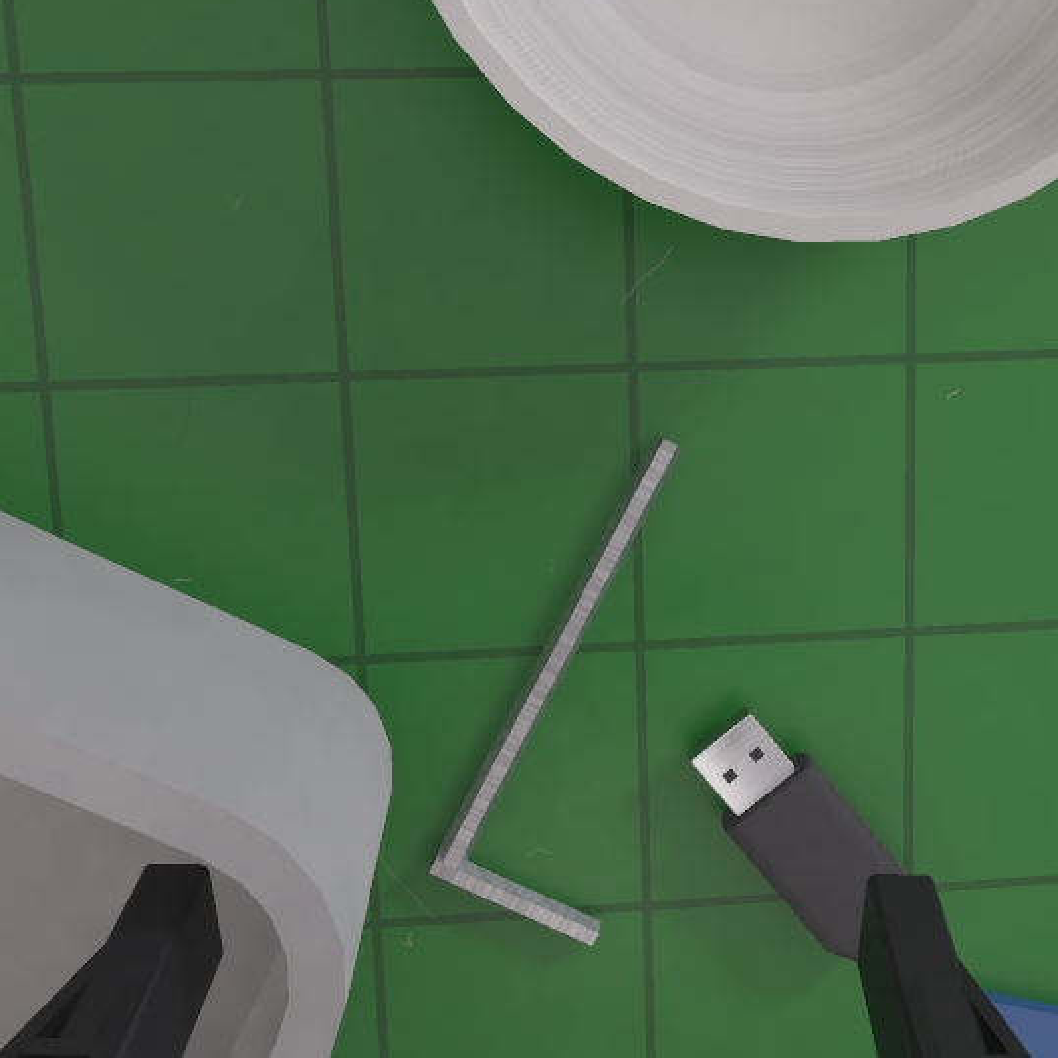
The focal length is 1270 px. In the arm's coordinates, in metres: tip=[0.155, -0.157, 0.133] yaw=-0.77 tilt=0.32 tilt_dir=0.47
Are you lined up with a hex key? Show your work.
Hex key: pixel (533, 706)
Going straight down, the gripper lands at: (525, 764)
Offset right in the image ≈ 0.002 m
Offset up in the image ≈ 0.011 m
Image right, in the arm's axes = (cos(yaw), sin(yaw)) = (cos(-0.77), sin(-0.77)) = (0.718, -0.696)
Image up, in the arm's axes = (-sin(yaw), cos(yaw)) = (0.696, 0.718)
Move = offset right · image right + offset up · image up = 0.002 · (0.718, -0.696) + 0.011 · (0.696, 0.718) = (0.009, 0.007) m
Target = tip + move = (0.155, -0.157) + (0.009, 0.007) = (0.164, -0.150) m
Length of the move = √(0.009² + 0.007²) = 0.011 m
Lined up (within 0.02 m)? 0.011 < 0.02, so yes
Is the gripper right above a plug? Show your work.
Plug: pixel (795, 829)
Going straight down, the gripper lands at: (525, 764)
Offset right in the image ≈ 0.042 m
Offset up in the image ≈ -0.008 m
Image right, in the arm's axes = (cos(yaw), sin(yaw)) = (cos(-0.77), sin(-0.77)) = (0.718, -0.696)
Image up, in the arm's axes = (-sin(yaw), cos(yaw)) = (0.696, 0.718)
Move = offset right · image right + offset up · image up = 0.042 · (0.718, -0.696) + (-0.008) · (0.696, 0.718) = (0.025, -0.035) m
Target = tip + move = (0.155, -0.157) + (0.025, -0.035) = (0.180, -0.192) m
Length of the move = √(0.025² + (-0.035)²) = 0.043 m
Lined up (within 0.02 m)? 0.043 ≥ 0.02, so no
